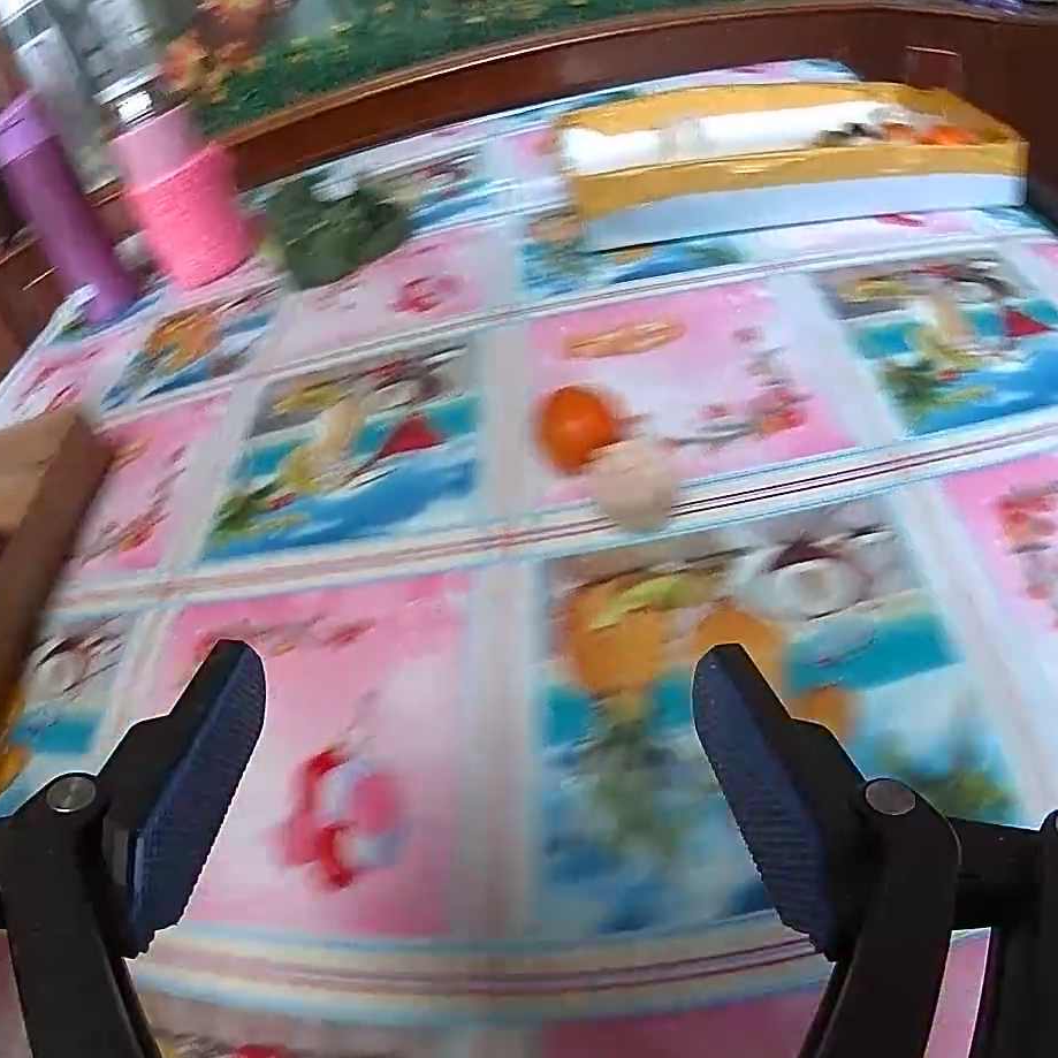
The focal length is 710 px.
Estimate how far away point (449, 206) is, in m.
0.509
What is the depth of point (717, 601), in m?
0.204
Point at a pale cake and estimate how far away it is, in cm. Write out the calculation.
Position in the image: (638, 489)
Endpoints: (622, 440), (645, 531)
Size in the image = sqrt((645 - 622)^2 + (531 - 440)^2) = 94 px
True size ≈ 3.2 cm
Depth = focal length * true size / size in the image = 710 * 3.2 / 94 = 24.2 cm
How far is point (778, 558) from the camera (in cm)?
20.9
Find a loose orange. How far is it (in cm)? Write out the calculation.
Position in the image: (578, 425)
Endpoints: (540, 451), (608, 397)
Size in the image = sqrt((608 - 540)^2 + (451 - 397)^2) = 87 px
True size ≈ 3.2 cm
Depth = focal length * true size / size in the image = 710 * 3.2 / 87 = 26.1 cm
